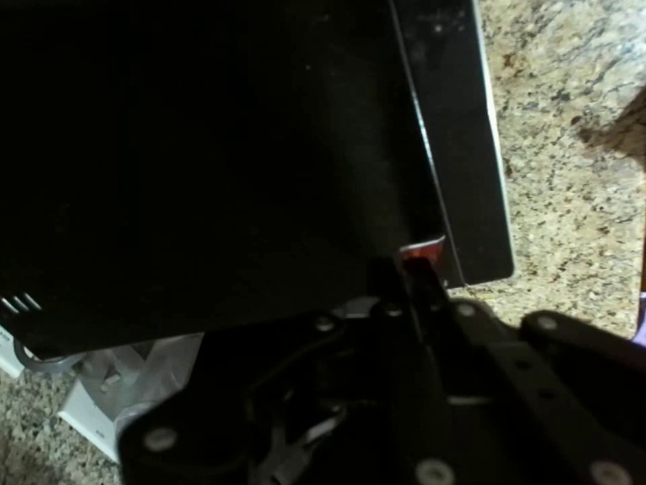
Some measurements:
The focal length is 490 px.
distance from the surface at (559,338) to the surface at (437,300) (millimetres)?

~36mm.

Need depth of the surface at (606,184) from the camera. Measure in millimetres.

~558mm.

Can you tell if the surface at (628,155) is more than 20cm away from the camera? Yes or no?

Yes.

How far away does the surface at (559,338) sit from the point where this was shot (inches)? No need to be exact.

~5in.

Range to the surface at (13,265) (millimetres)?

~296mm.

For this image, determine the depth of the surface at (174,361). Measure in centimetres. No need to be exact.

~46cm.

